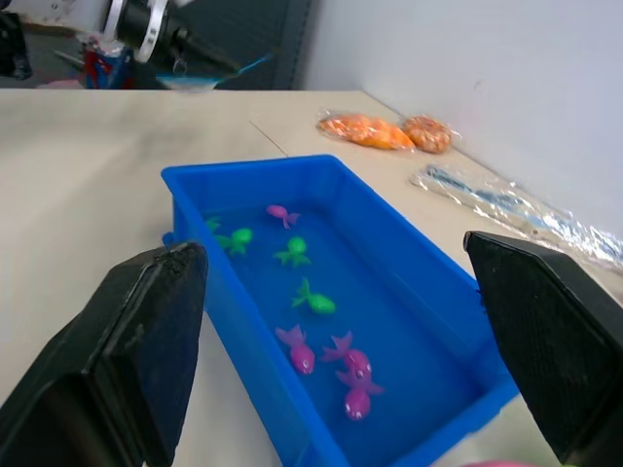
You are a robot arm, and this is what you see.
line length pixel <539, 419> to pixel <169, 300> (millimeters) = 73
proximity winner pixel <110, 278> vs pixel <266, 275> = pixel <110, 278>
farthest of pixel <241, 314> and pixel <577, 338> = pixel <241, 314>
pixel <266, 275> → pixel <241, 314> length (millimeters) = 110
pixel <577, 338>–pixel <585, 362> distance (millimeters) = 4
